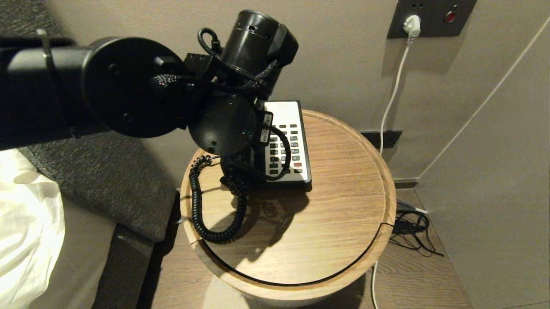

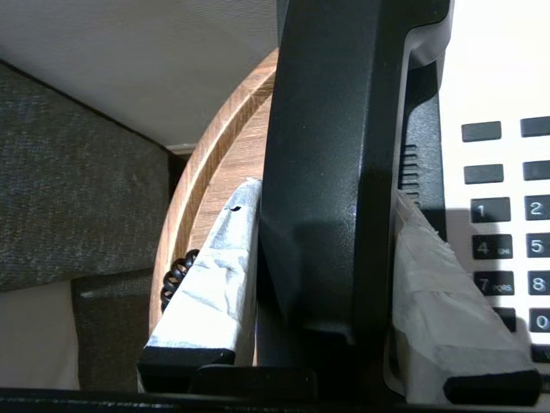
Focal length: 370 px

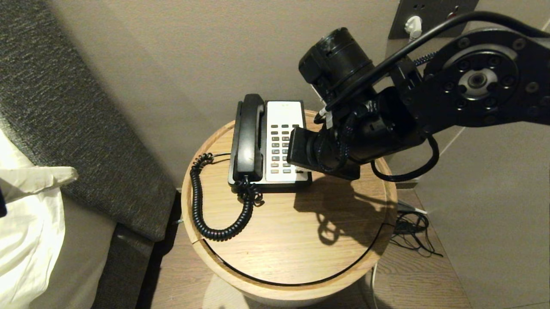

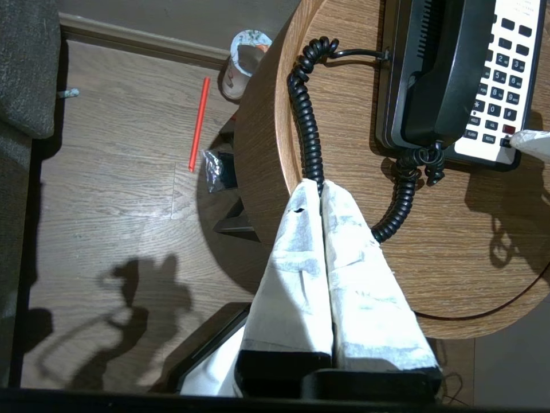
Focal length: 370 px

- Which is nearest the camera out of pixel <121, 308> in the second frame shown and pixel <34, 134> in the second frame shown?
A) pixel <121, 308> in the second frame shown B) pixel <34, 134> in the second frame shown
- B) pixel <34, 134> in the second frame shown
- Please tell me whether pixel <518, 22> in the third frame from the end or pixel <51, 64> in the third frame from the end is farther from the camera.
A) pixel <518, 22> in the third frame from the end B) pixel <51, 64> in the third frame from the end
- B) pixel <51, 64> in the third frame from the end
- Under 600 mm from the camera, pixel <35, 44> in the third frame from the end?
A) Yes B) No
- A) Yes
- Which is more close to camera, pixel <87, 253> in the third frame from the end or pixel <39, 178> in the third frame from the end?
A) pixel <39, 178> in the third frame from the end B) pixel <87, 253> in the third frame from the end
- A) pixel <39, 178> in the third frame from the end
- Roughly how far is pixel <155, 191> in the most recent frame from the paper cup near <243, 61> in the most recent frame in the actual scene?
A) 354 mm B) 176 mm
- A) 354 mm
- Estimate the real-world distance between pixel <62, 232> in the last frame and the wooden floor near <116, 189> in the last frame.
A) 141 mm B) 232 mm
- A) 141 mm
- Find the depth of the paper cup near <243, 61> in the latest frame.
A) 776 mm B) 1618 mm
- A) 776 mm
